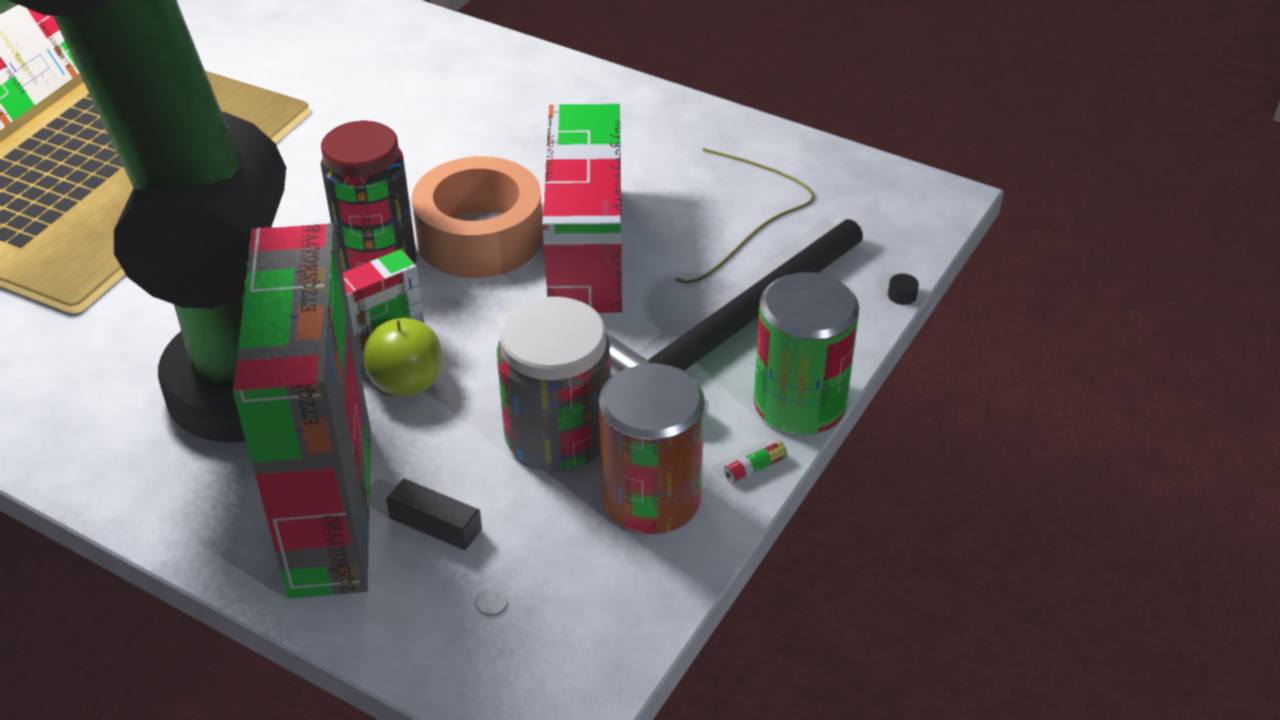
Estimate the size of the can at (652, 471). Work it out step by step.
Actual span: about 12.5 cm
Opposite edges: (652, 364), (652, 534)
Span in the image = 534 - 364 = 170 px
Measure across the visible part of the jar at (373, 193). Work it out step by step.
Actual span: about 6.6 cm
Opposite edges: (327, 200), (407, 189)
Span in the image = sqrt((407 - 327)^2 + (200 - 189)^2) = 81 px
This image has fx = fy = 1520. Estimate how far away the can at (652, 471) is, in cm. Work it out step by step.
Distance from the camera = focal length * actual span / span in the image = 1520 * 12.5 / 170 = 111.8 cm
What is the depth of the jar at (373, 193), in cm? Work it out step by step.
Distance from the camera = focal length * actual span / span in the image = 1520 * 6.6 / 81 = 123.9 cm
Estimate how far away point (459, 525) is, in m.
1.08
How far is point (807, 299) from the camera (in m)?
1.13
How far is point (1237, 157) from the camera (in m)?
2.87
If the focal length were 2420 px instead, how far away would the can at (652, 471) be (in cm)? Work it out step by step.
Distance from the camera = focal length * actual span / span in the image = 2420 * 12.5 / 170 = 177.9 cm
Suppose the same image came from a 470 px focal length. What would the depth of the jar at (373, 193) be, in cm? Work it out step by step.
Distance from the camera = focal length * actual span / span in the image = 470 * 6.6 / 81 = 38.3 cm
